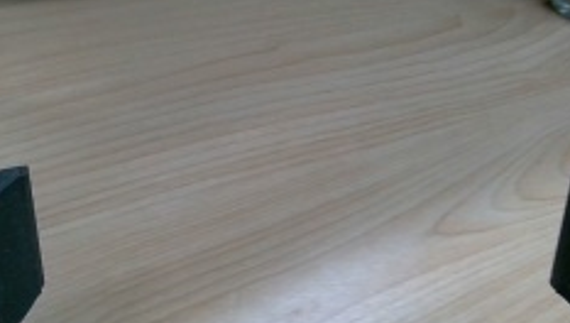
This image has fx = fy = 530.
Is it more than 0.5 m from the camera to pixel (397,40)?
No
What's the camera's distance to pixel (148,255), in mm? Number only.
160
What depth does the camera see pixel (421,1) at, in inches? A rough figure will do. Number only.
15
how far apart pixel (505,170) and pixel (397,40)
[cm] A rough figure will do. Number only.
12
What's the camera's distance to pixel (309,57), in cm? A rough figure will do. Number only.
28
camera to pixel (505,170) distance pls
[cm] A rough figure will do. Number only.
23
